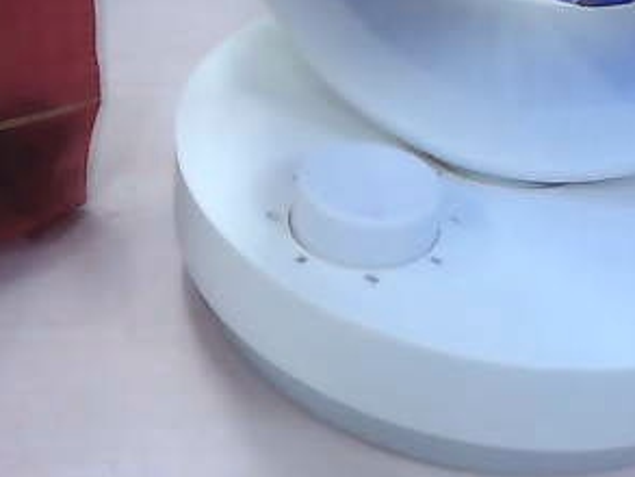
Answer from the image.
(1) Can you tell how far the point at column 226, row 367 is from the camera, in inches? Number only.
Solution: 11.3
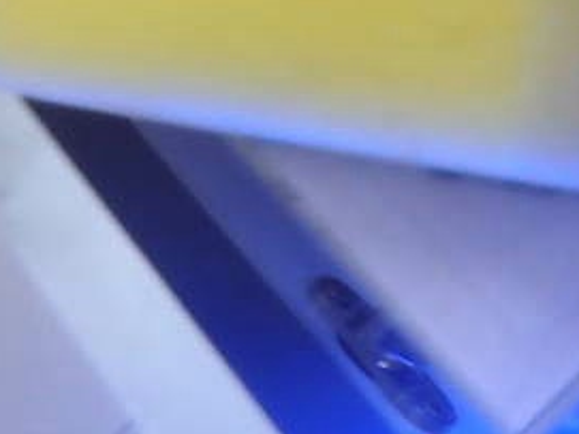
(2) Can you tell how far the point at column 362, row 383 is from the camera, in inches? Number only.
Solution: 7.1
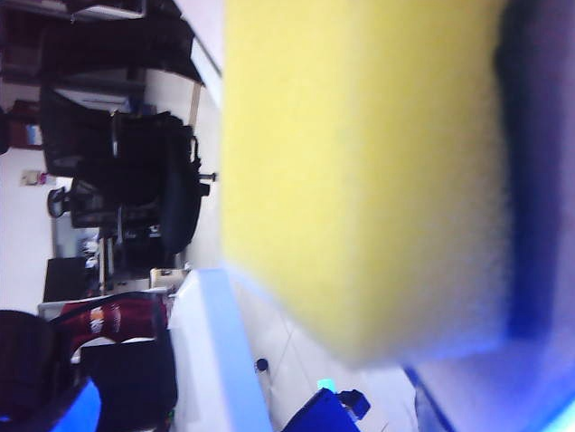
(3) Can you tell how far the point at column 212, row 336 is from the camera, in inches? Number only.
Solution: 9.7
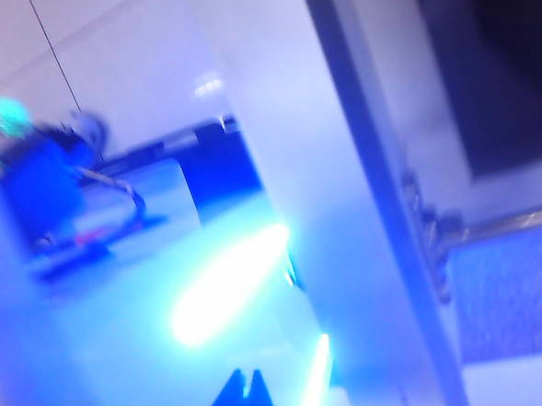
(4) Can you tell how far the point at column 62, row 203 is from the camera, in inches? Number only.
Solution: 8.4
